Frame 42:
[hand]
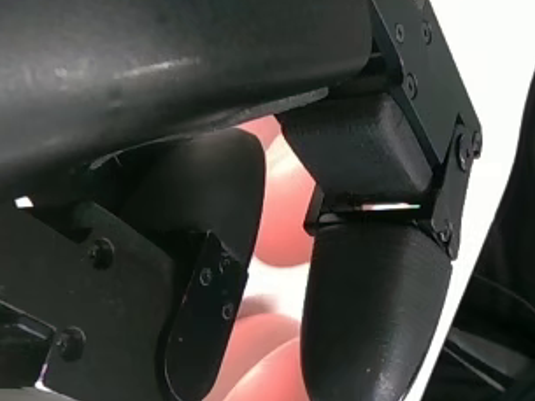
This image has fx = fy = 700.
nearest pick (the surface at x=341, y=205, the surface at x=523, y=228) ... surface at x=341, y=205
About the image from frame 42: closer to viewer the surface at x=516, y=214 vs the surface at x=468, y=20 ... surface at x=468, y=20
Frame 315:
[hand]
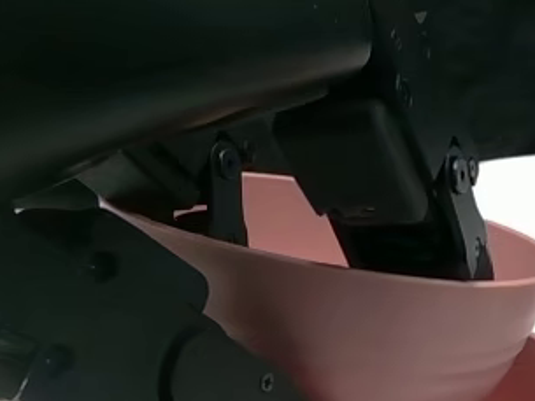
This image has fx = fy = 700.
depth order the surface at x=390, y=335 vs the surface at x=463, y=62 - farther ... surface at x=463, y=62
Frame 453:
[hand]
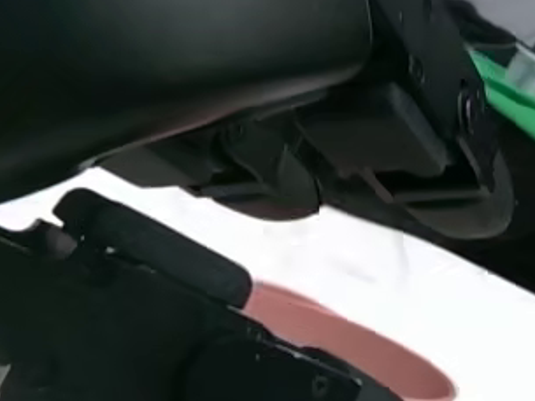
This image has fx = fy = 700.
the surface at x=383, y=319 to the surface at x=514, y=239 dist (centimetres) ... 56.7
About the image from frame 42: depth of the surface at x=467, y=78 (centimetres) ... 53.8
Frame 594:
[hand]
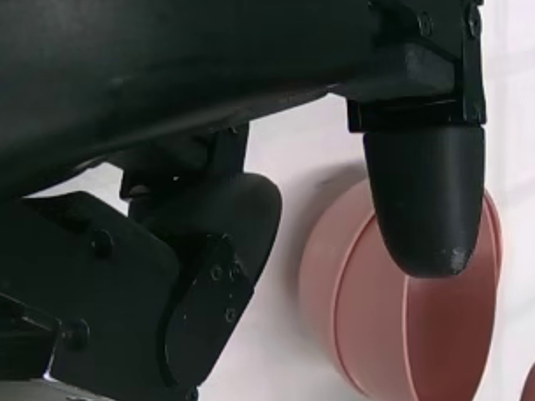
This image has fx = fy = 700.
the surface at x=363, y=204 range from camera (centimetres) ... 31.7
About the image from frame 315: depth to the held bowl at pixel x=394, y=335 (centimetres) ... 12.6
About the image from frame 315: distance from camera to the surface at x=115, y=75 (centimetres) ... 6.9
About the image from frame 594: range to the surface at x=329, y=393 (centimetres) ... 39.2
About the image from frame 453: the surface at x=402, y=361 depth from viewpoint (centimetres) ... 31.0
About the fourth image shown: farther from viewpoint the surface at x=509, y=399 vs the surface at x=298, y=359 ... surface at x=509, y=399
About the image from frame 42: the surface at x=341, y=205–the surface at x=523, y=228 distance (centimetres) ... 102.2
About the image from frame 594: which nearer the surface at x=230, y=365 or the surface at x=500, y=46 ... surface at x=230, y=365
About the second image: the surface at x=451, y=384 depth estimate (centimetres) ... 13.7
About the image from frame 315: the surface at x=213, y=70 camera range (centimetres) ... 7.6
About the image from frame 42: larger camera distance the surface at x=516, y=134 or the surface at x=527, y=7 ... surface at x=516, y=134
